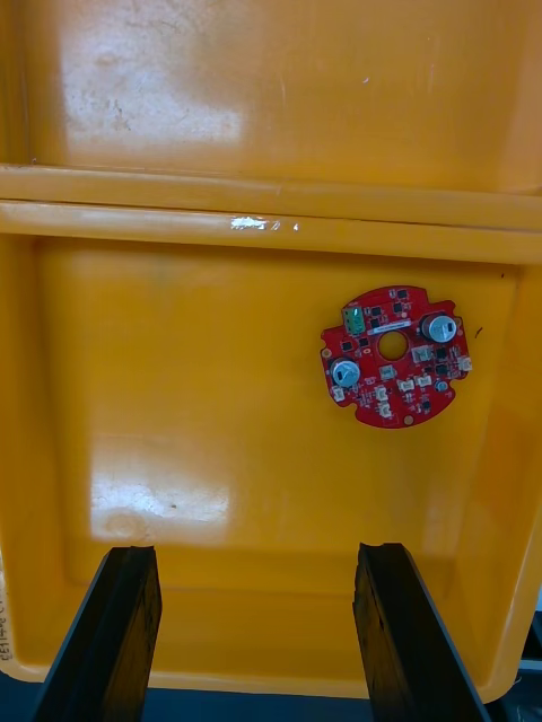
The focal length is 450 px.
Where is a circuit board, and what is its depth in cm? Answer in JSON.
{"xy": [395, 355], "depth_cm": 28.4}
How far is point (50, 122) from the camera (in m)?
0.253
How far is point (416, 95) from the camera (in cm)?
24.6
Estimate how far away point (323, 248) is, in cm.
21.0
